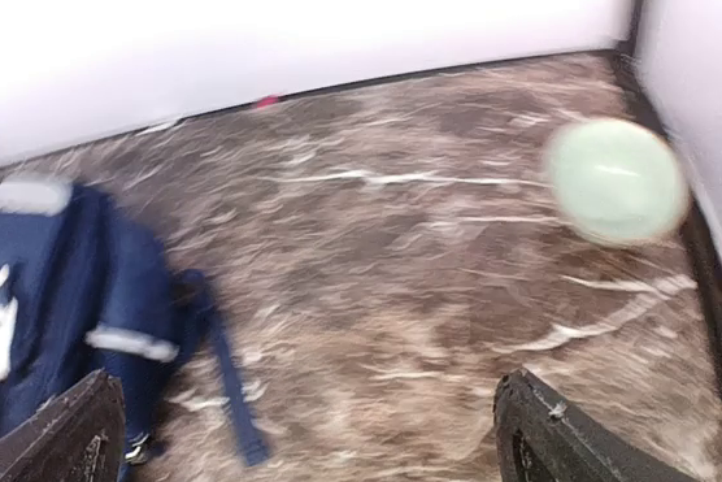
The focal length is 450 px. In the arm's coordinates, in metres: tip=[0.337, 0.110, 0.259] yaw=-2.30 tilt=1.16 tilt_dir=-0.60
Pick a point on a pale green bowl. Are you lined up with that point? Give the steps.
Pale green bowl: at (614, 179)
Spot straight below the gripper: (414, 455)
Offset right in the picture ≈ 0.206 m
Offset up in the picture ≈ 0.182 m
Picture right, in the arm's axes = (cos(yaw), sin(yaw)) = (cos(-2.30), sin(-2.30)) = (-0.666, -0.746)
Picture up, in the arm's axes = (-sin(yaw), cos(yaw)) = (0.746, -0.666)
Move = offset right × picture right + offset up × picture up = 0.206 × (-0.666, -0.746) + 0.182 × (0.746, -0.666) = (-0.001, -0.275) m
Goal = tip + move = (0.337, 0.110) + (-0.001, -0.275) = (0.336, -0.165) m
Length of the move = √((-0.001)² + (-0.275)²) = 0.275 m
Lined up (within 0.02 m)? 0.275 ≥ 0.02, so no
